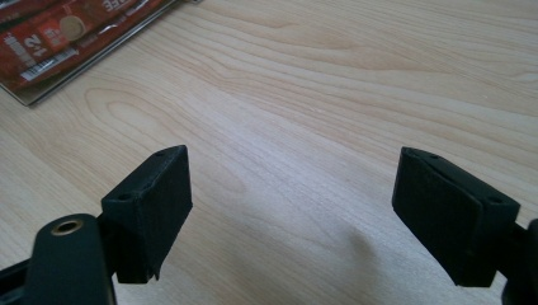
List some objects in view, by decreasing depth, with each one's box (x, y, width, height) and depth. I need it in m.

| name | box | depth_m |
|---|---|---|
| red snack package | [5, 0, 157, 92] | 0.179 |
| red snack package | [0, 0, 136, 80] | 0.149 |

